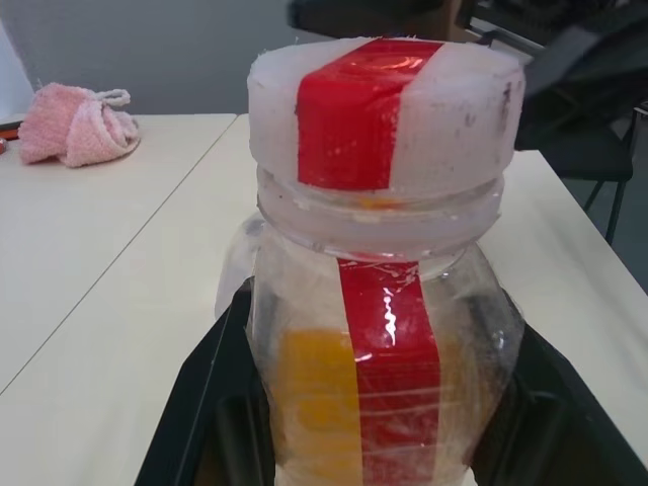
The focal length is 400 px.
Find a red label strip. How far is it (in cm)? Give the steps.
Location: (392, 338)
Edges: (357, 374), (439, 365)
Apparent span = √((439 - 357)² + (374 - 365)²) = 82 px
Physical span ≈ 1.2 cm
Depth = focal length × physical span / apparent span = 400 × 1.2 / 82 = 5.9 cm
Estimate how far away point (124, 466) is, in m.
0.193
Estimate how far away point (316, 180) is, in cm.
5.7
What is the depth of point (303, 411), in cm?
6.1
